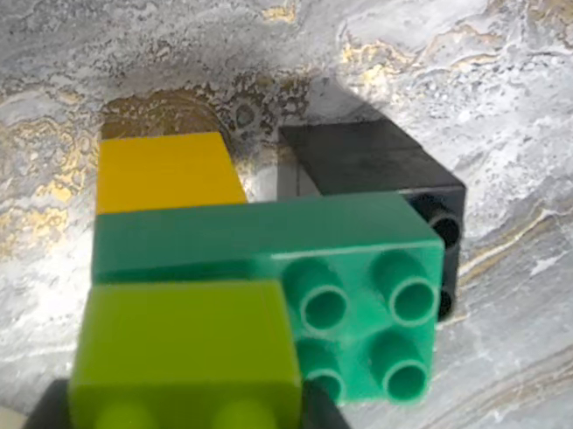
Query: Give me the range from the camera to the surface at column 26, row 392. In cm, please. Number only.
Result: 17.3
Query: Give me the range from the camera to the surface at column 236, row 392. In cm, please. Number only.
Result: 8.0
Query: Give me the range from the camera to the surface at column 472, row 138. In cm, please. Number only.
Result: 17.1
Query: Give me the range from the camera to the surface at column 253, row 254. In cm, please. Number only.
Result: 10.0
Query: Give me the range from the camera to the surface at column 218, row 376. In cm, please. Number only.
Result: 8.0
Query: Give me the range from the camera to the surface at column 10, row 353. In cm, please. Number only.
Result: 16.6
